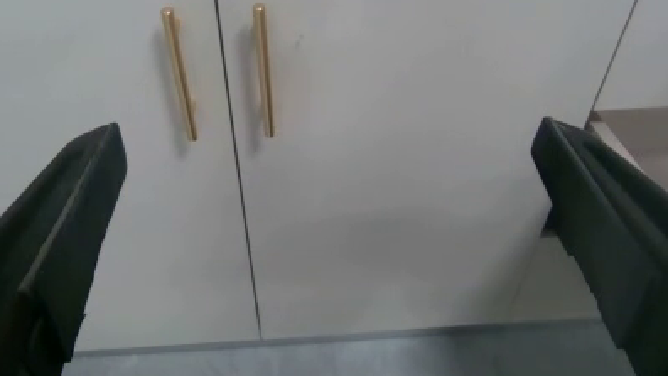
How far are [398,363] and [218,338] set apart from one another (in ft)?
1.07

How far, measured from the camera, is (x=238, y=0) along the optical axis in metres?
0.47

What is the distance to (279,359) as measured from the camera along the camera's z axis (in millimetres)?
984

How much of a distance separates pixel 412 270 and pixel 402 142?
0.25 metres

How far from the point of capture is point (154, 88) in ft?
1.72

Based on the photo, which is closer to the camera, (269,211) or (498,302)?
(269,211)

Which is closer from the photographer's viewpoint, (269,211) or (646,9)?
(646,9)

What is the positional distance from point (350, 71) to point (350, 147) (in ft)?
0.33

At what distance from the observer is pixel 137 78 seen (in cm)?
51.2

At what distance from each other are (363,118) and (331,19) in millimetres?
126

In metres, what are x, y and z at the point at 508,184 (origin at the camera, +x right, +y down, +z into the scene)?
(0.214, -0.005, 0.697)

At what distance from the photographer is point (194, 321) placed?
0.82m

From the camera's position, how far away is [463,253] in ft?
2.58

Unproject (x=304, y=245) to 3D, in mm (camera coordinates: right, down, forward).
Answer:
(-40, 75, 730)

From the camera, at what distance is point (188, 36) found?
48.9cm

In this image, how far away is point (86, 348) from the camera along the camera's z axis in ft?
2.75

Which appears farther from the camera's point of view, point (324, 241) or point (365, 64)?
point (324, 241)
